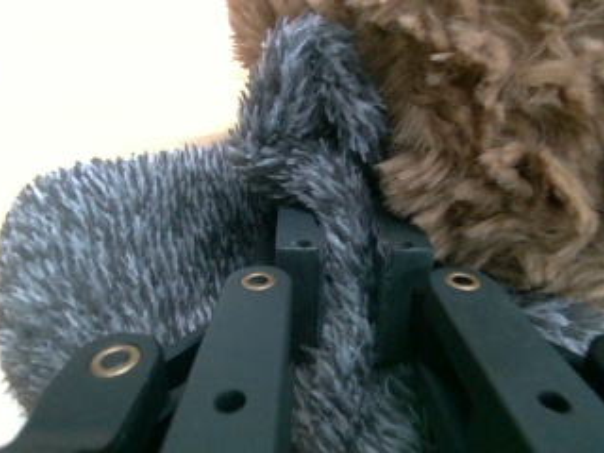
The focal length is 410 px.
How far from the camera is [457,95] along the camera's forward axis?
0.256 feet

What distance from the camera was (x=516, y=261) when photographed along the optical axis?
8.3cm

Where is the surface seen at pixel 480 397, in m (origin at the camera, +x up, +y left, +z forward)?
(-0.024, -0.025, 0.056)

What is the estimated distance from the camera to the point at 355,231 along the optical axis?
9.0 cm

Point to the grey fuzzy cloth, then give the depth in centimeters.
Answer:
[129, 246], 10.0 centimeters

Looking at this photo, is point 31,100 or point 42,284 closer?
point 42,284

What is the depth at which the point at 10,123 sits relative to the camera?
14.1cm

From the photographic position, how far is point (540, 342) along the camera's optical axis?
0.196 ft

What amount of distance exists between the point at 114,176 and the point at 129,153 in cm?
4.3

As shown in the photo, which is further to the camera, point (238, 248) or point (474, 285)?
point (238, 248)

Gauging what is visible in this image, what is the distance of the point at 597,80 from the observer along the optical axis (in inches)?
2.66

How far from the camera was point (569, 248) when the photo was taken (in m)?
0.076

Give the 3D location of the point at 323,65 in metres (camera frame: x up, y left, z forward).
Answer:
(0.036, -0.005, 0.090)

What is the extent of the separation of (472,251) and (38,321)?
0.094 meters

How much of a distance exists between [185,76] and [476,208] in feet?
0.435

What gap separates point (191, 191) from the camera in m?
0.109

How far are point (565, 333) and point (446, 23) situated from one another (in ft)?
0.213

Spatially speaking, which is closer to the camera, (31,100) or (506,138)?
(506,138)
